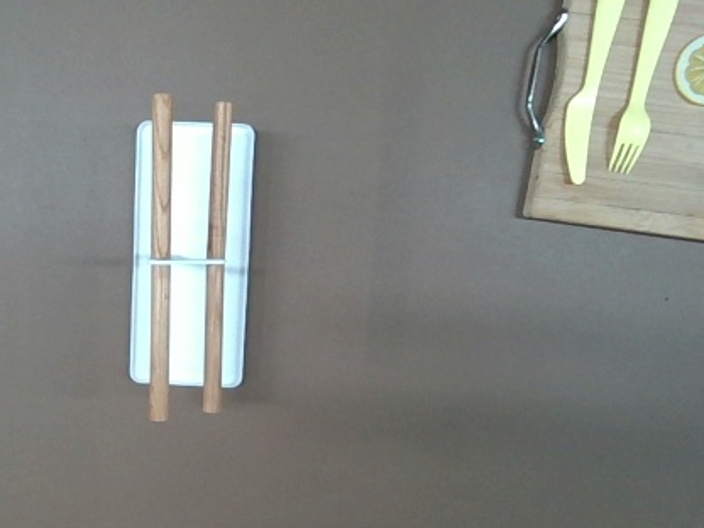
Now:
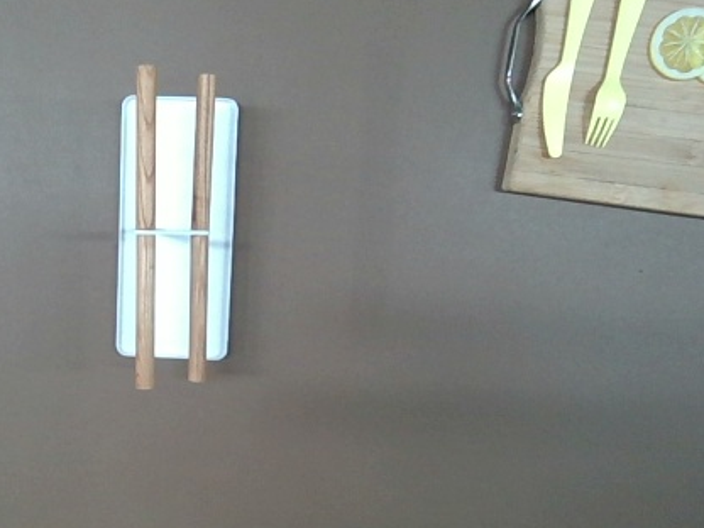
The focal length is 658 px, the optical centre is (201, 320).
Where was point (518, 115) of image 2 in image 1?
[540, 141]
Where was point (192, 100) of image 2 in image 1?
[208, 127]
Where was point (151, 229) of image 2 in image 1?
[166, 259]
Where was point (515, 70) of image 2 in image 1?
[536, 95]
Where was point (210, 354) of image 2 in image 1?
[225, 382]
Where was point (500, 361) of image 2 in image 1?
[521, 390]
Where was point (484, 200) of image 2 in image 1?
[505, 226]
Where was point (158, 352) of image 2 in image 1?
[172, 380]
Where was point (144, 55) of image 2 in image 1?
[160, 80]
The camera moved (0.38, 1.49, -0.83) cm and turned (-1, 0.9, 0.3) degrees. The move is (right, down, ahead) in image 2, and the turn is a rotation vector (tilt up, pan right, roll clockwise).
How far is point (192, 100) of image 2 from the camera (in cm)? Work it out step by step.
Same point in image 1: (208, 127)
Lens distortion: small
With the camera's turn undone = (208, 127) rotated by (1, -0.9, -0.3) degrees = (197, 114)
Disparity in y = 114 - 100 = 14 px
Pixels from centre = 114 - 320 = -206 px
Depth = (focal length × move down - pixels from centre × move ahead) / disparity = (658 × 1.49 - (-206) × (-0.83)) / 14 = (980.42 - 170.98) / 14 = 809.44 / 14 = 57.8 cm
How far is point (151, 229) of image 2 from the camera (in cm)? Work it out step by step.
Same point in image 1: (166, 259)
Lens distortion: small
With the camera's turn undone = (166, 259) rotated by (1, -0.9, -0.3) degrees = (155, 248)
Disparity in y = 248 - 229 = 19 px
Pixels from centre = 248 - 320 = -72 px
Depth = (focal length × move down - pixels from centre × move ahead) / disparity = (658 × 1.49 - (-72) × (-0.83)) / 19 = (980.42 - 59.76) / 19 = 920.66 / 19 = 48.5 cm
